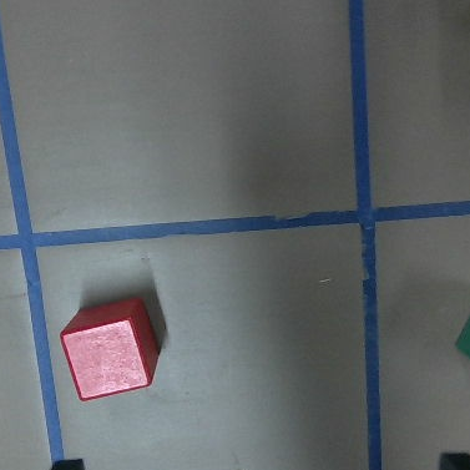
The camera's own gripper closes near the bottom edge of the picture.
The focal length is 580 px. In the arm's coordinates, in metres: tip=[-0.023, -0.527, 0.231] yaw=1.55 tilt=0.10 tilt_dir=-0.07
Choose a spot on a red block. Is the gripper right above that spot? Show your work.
Red block: at (111, 347)
Spot straight below the gripper: (232, 273)
Offset right in the picture ≈ -0.078 m
Offset up in the picture ≈ -0.038 m
Picture right, in the arm's axes = (cos(yaw), sin(yaw)) = (cos(1.55), sin(1.55)) = (0.021, 1.000)
Picture up, in the arm's axes = (-sin(yaw), cos(yaw)) = (-1.000, 0.021)
Move = offset right · picture right + offset up · picture up = -0.078 · (0.021, 1.000) + (-0.038) · (-1.000, 0.021) = (0.036, -0.079) m
New position = tip + move = (-0.023, -0.527) + (0.036, -0.079) = (0.013, -0.606) m
Distance to move = √(0.036² + (-0.079)²) = 0.087 m
Lined up (within 0.02 m)? 0.087 ≥ 0.02, so no
